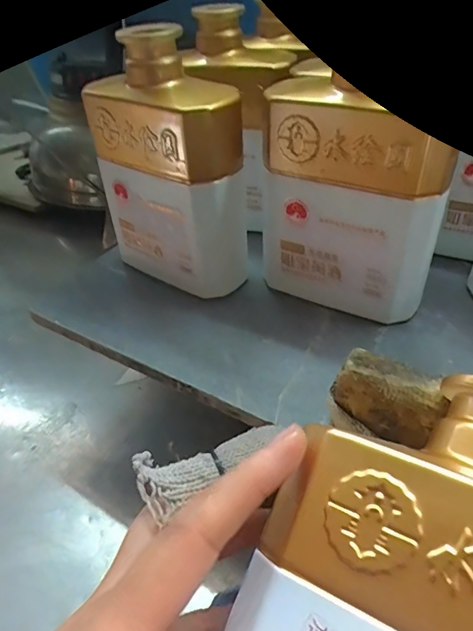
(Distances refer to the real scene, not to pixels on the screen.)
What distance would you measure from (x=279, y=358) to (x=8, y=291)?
0.525m

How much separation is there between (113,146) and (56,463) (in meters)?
0.255

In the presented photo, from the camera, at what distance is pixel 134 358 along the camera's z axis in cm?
31.3

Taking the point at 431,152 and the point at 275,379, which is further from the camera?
the point at 275,379

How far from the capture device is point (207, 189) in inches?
11.48

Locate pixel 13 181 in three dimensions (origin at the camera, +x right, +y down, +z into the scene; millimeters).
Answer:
(-322, -194, 679)

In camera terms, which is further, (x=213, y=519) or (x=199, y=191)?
(x=199, y=191)

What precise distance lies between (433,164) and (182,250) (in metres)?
0.167

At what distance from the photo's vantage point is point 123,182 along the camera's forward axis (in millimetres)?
326

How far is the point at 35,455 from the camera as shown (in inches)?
15.48

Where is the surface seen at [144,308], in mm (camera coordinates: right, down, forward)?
(-69, -6, 352)

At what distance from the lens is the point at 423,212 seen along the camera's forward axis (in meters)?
0.265

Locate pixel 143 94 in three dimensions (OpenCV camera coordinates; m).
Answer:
(-0.057, -0.135, 0.287)

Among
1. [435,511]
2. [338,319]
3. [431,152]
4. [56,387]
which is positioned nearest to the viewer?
[435,511]

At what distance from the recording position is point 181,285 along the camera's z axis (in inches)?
13.68

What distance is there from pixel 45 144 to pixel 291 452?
634mm

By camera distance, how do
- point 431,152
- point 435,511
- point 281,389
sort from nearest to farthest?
point 435,511
point 431,152
point 281,389

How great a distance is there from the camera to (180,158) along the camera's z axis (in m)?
0.280

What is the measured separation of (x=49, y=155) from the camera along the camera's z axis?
0.658 metres

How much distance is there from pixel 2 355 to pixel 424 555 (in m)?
0.468

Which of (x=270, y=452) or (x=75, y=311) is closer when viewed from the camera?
(x=270, y=452)

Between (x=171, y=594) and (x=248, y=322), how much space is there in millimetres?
215

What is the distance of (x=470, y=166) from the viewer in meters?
0.324
